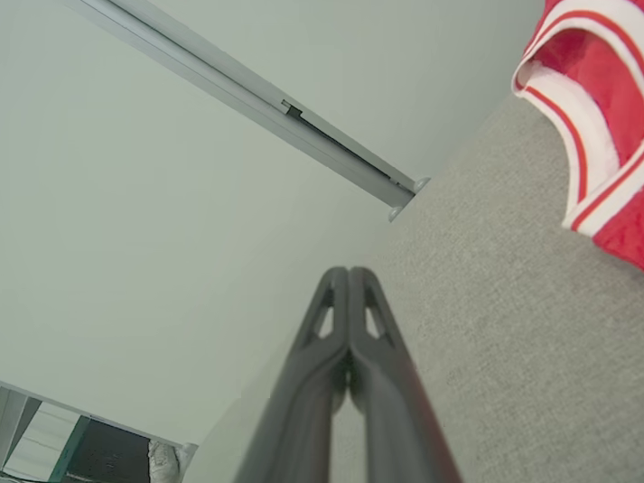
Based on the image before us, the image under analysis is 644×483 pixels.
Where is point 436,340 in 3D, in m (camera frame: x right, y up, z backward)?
(0.072, -0.063, -0.272)

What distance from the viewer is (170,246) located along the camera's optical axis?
0.889 m

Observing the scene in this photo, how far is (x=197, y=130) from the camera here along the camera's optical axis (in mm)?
740

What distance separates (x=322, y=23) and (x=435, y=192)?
0.358 meters

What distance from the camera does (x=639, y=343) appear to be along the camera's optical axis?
6.39 inches

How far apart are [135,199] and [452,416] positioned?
0.744 m

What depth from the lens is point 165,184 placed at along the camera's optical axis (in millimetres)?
806

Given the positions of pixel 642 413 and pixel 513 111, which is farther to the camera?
pixel 513 111

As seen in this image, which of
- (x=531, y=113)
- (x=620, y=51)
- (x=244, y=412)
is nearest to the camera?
(x=620, y=51)

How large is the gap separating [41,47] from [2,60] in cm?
7.1

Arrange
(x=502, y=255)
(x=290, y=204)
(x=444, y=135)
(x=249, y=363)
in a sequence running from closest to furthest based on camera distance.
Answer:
(x=502, y=255) < (x=444, y=135) < (x=290, y=204) < (x=249, y=363)

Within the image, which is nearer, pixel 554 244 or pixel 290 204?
pixel 554 244

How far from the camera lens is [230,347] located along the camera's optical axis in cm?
105.4

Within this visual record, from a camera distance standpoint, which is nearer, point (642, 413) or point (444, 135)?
point (642, 413)

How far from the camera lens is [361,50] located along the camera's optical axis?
64.3 centimetres

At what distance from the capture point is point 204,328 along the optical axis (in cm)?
102.3

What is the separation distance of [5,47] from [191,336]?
2.114 feet

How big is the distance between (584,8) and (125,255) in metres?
0.890

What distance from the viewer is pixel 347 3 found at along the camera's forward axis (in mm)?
609

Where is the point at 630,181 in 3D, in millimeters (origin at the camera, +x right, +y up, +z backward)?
(118, 23, -161)

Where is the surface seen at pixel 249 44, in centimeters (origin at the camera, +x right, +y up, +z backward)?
(-10.3, 28.3, -65.5)

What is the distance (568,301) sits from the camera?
199 mm

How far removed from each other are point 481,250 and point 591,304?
9.6cm
